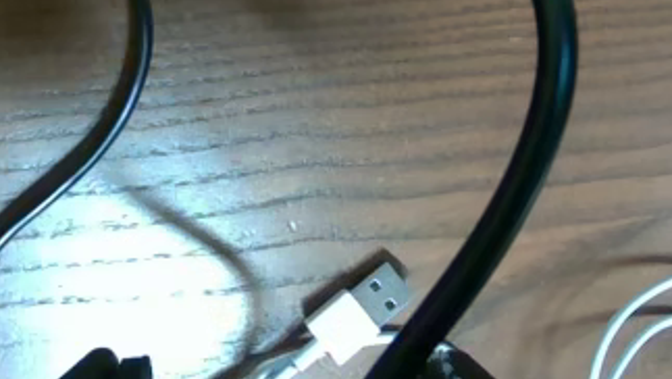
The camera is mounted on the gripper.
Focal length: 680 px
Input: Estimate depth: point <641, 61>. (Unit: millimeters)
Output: approx. 177 mm
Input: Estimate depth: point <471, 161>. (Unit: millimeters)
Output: approx. 172 mm
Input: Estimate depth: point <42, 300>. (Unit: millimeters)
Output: approx. 150 mm
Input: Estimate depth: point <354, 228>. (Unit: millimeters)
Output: approx. 168 mm
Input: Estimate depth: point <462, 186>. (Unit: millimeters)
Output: approx. 174 mm
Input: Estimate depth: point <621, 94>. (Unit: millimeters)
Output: approx. 179 mm
